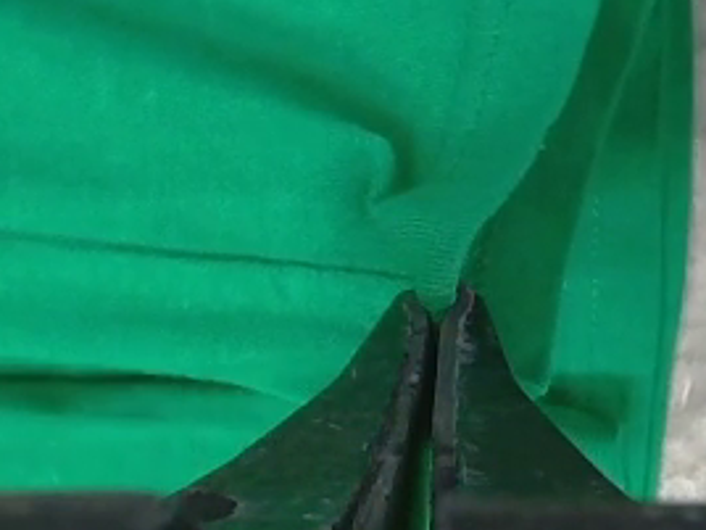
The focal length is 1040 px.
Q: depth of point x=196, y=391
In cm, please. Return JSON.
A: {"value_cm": 23}
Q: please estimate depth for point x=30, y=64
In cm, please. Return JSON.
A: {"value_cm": 20}
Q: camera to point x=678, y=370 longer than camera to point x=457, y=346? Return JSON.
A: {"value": true}
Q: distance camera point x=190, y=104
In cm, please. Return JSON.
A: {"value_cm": 21}
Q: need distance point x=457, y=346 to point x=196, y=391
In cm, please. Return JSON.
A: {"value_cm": 12}
